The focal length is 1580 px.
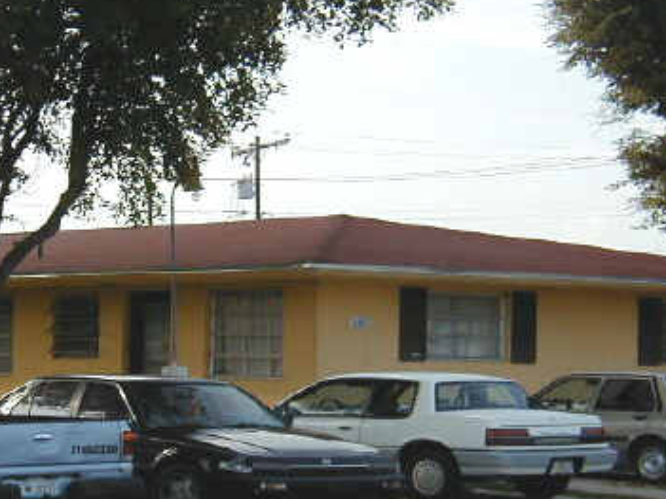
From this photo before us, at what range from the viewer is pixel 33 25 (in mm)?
18306

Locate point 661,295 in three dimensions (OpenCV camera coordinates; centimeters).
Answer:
(616, 86, 2995)

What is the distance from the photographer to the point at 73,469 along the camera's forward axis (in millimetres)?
13499

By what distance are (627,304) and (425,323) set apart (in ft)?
15.9

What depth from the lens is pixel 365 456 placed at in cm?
1509

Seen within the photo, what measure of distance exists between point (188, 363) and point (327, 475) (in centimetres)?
1214

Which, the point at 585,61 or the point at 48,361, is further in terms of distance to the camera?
the point at 585,61

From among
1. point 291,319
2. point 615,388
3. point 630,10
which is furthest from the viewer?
point 630,10

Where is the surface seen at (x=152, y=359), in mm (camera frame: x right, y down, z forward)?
(-3177, 1940, 27661)

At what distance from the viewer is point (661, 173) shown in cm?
4051

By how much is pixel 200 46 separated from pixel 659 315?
13.2 m

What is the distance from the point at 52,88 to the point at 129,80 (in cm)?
106

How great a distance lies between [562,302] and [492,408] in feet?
35.0

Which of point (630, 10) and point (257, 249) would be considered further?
point (630, 10)

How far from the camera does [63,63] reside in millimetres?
19760

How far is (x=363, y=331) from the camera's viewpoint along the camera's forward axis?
25.5m

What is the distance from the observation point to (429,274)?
2500 cm

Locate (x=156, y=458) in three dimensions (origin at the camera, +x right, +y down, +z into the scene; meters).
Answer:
(-1.68, 1.99, 14.94)

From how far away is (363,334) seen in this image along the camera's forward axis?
25480 millimetres

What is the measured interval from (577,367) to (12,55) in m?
13.5

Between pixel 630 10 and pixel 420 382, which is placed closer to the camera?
pixel 420 382

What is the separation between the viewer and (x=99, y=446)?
1379 centimetres

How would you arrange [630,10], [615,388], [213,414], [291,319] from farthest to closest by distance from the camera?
[630,10]
[291,319]
[615,388]
[213,414]
